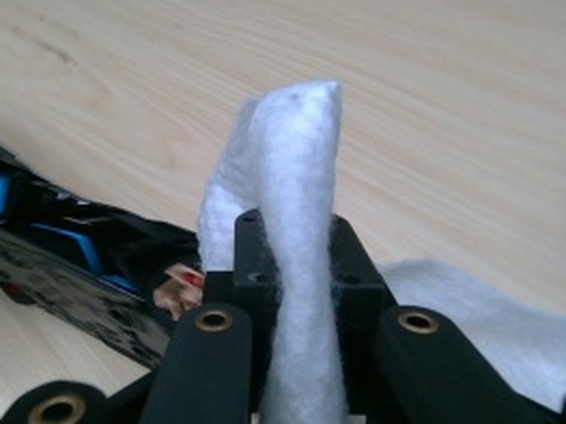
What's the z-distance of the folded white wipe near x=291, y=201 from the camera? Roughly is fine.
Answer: About 89 mm
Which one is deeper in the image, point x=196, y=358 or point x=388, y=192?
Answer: Point x=388, y=192
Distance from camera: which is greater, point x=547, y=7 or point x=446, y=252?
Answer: Point x=547, y=7
